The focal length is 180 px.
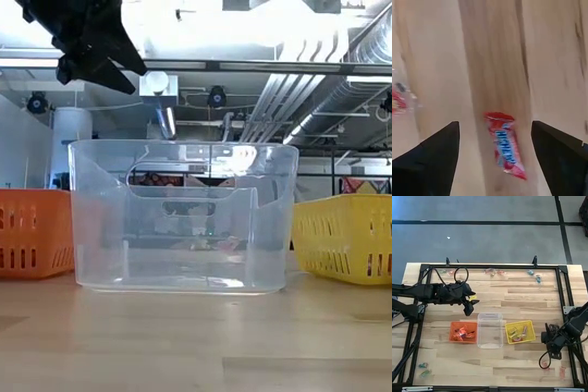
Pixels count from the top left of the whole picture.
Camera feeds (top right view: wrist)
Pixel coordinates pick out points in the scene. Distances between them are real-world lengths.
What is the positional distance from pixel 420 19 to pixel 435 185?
11.9cm

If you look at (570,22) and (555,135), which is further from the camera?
(570,22)

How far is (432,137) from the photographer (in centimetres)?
7.9

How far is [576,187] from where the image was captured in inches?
2.62

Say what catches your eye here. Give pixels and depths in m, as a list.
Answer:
- red candy [506, 144]: 0.141 m

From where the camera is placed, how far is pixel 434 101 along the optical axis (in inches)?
5.64

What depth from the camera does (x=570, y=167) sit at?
70 mm

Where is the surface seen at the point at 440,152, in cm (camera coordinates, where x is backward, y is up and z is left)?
(-6.7, -2.1, 1.9)

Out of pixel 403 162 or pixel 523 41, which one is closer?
pixel 403 162

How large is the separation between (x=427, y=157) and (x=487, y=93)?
81mm

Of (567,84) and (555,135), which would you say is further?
(567,84)

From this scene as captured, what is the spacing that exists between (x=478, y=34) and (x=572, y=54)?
0.217 feet

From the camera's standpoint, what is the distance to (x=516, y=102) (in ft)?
0.439

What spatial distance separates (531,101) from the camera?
0.433ft

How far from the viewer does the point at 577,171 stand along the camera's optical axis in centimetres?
6.6

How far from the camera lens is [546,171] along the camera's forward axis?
89mm

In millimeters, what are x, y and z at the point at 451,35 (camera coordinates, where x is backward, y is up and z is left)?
(-131, 46, 29)

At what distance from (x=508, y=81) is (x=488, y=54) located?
2.5 centimetres
